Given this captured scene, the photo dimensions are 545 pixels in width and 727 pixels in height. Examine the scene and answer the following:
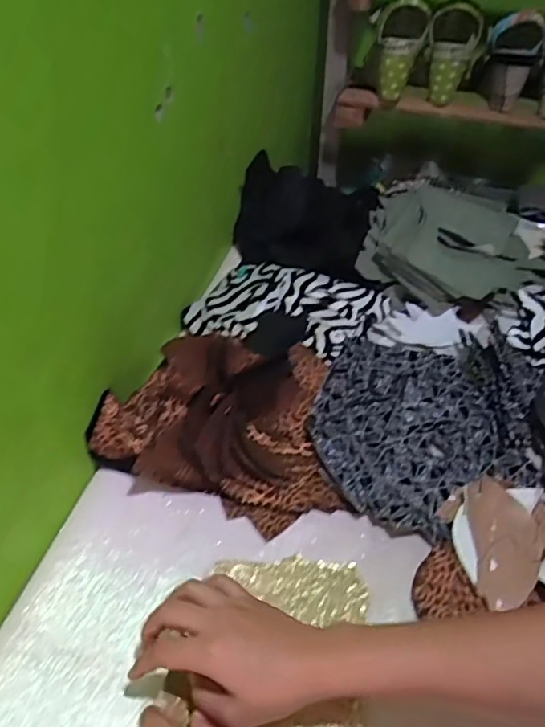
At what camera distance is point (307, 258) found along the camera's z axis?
75.3cm

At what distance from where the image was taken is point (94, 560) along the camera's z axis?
49.4cm

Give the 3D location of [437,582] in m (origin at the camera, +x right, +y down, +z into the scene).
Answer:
(0.139, 0.184, 0.483)

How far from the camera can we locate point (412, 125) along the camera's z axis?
1.08 metres

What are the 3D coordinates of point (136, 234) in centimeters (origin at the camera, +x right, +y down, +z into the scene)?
(-15.9, -15.1, 67.4)

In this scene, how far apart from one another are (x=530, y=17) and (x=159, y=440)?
2.839 ft

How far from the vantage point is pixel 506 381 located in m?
0.62

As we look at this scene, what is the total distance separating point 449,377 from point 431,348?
0.06 meters

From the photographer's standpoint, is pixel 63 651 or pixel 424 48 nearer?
pixel 63 651

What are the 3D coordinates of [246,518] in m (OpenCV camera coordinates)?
(-0.025, 0.143, 0.530)

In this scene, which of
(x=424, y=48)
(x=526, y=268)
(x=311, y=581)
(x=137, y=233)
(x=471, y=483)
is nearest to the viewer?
(x=311, y=581)

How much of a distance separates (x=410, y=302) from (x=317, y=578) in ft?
1.28

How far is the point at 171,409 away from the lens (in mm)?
519

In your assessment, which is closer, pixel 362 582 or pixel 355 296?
pixel 362 582

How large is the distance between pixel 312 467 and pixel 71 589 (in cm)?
23.7

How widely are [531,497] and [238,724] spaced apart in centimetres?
32.8

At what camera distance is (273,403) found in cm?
58.2

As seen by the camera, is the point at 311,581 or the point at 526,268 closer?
the point at 311,581

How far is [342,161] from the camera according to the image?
1.35m

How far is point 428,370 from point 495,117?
1.842 ft

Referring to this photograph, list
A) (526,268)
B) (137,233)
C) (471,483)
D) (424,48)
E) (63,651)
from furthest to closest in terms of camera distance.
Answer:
1. (424,48)
2. (526,268)
3. (137,233)
4. (471,483)
5. (63,651)

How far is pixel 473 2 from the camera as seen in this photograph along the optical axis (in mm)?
920

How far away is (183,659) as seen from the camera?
0.38 metres
